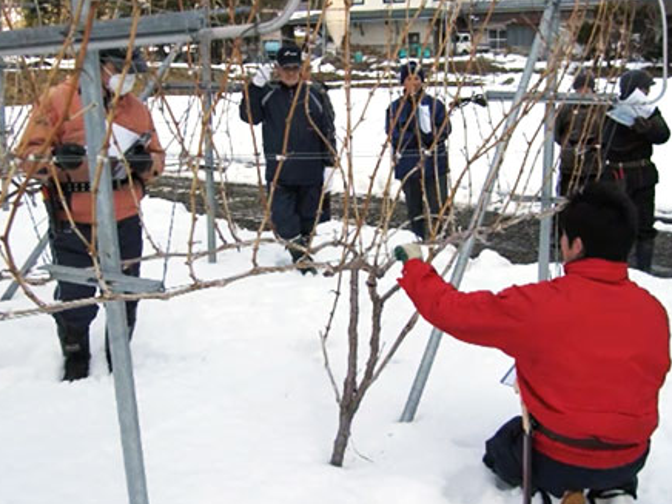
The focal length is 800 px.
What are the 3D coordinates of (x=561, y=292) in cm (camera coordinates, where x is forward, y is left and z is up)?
(252, -71, -13)

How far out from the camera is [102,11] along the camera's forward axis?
2592 millimetres

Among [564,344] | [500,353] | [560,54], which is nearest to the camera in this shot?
[564,344]

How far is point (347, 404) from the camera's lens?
2.92m

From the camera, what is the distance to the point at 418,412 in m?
3.50

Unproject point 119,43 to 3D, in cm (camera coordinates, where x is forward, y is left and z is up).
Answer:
(177, 48, 46)

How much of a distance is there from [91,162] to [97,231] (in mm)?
180

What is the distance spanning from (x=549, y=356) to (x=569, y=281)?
0.25 metres

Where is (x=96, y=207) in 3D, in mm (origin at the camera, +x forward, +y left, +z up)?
(1928, 583, 109)

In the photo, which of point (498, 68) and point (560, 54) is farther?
point (498, 68)

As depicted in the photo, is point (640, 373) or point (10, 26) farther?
point (640, 373)

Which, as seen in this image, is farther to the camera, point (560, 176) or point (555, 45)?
point (560, 176)

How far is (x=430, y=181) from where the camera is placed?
6.58m

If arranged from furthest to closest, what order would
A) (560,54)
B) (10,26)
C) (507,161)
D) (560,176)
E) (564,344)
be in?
(507,161) → (560,176) → (560,54) → (564,344) → (10,26)

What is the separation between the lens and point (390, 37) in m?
2.70

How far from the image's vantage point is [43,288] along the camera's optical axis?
5128mm

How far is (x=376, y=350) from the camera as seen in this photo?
9.51 ft

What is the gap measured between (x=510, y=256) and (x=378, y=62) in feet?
13.7

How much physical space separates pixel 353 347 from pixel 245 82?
41.2 inches

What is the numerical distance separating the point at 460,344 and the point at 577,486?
1.60m

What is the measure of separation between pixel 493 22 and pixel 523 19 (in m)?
0.95

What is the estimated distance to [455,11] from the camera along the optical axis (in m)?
2.58

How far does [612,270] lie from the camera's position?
2.56 m
